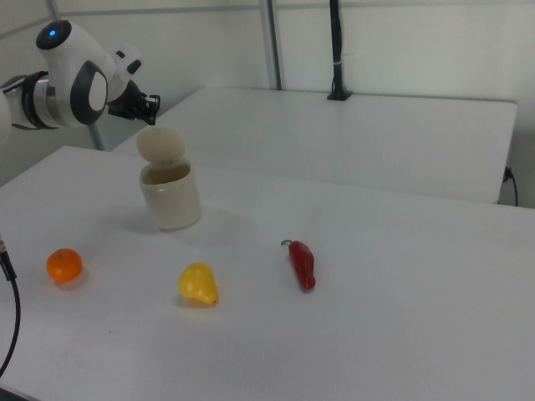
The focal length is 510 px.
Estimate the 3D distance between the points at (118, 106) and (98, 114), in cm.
13.6
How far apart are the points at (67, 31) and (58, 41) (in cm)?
2.4
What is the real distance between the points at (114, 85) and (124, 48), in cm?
8.7
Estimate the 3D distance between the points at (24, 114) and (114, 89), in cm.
17.7
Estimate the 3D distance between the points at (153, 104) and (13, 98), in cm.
29.5
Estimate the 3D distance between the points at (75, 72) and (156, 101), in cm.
24.4
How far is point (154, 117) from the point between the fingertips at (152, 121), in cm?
2.2
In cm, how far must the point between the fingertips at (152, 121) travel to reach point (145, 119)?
3.3
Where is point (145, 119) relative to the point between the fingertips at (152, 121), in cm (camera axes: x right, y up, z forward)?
-1.0, -0.1, -3.1
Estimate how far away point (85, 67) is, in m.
0.902
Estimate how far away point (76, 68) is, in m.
0.891
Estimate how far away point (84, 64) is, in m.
0.902
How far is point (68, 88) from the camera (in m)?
0.878
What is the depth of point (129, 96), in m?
1.058
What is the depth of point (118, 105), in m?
1.061
